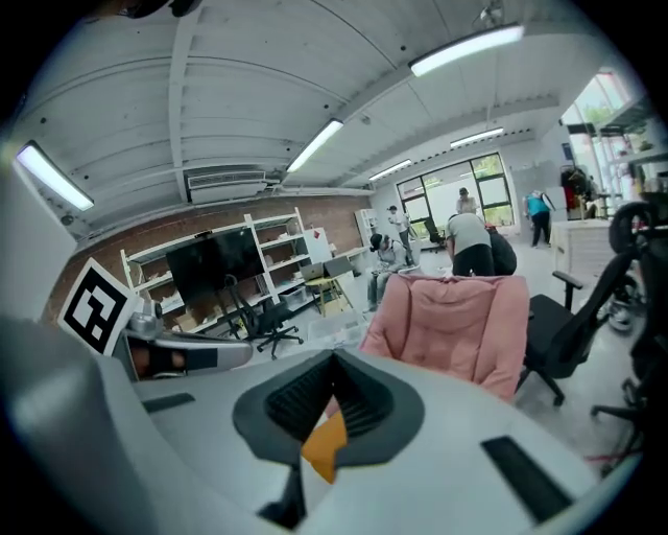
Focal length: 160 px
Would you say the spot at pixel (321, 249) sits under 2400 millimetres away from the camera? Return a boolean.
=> false
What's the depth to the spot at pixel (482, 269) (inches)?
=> 46.8 inches
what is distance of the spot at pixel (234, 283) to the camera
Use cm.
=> 155.0 centimetres
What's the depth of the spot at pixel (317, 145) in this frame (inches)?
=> 71.1 inches
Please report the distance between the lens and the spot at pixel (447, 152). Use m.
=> 3.372 metres
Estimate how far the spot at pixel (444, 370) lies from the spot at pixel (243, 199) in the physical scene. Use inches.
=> 138.0 inches
